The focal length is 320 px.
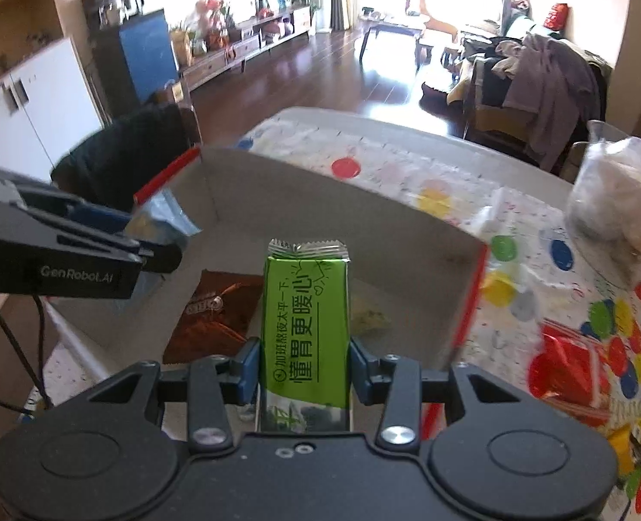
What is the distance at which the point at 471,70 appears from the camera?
1582 mm

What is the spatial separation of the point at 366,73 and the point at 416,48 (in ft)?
2.839

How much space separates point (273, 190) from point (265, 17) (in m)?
3.558

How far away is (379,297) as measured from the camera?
0.301m

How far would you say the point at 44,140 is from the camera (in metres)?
1.156

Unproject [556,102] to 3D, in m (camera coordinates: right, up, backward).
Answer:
(1.243, 0.831, -1.186)

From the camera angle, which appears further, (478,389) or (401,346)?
(401,346)

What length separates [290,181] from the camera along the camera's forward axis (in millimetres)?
273

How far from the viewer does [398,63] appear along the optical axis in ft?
9.456

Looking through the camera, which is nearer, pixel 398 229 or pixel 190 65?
pixel 398 229

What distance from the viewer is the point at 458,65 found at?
203.9 cm

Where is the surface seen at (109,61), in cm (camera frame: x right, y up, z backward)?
(-135.8, 132.3, -145.4)

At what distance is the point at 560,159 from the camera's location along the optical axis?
1.424 m

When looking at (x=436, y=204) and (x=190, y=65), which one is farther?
(x=190, y=65)

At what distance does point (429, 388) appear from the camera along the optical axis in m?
0.088

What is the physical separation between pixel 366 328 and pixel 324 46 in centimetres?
403.0

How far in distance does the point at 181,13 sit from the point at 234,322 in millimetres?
2994
